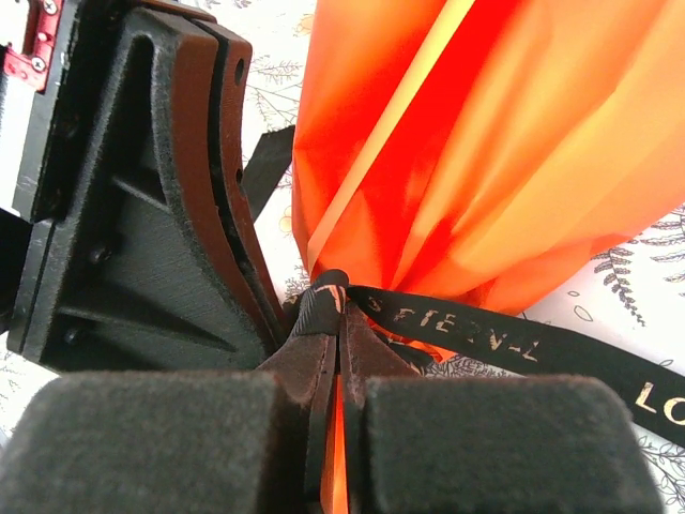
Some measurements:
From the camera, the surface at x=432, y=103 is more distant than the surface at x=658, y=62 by 40mm.
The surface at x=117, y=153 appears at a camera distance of 94mm.
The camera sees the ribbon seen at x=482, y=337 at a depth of 161mm.
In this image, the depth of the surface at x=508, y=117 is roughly 154mm.
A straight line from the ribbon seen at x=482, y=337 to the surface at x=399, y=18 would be 126mm long.
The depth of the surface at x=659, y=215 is 155mm.
